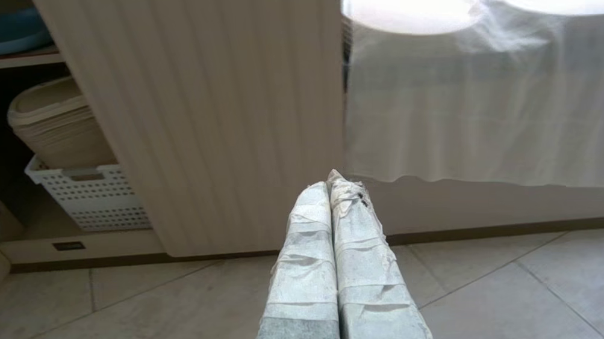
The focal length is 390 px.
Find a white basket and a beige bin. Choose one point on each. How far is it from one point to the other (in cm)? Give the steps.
White basket: at (91, 192), depth ≈ 84.1 cm
Beige bin: at (51, 119), depth ≈ 73.6 cm
Offset in the image plane ≈ 13.6 cm
Depth offset = 84.1 - 73.6 = 10.5 cm
Total distance = √(offset in the image plane² + depth offset²) = √(13.6² + 10.5²) = 17.2 cm
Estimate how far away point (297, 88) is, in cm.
60.4
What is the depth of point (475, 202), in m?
0.807
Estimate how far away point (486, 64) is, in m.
0.593
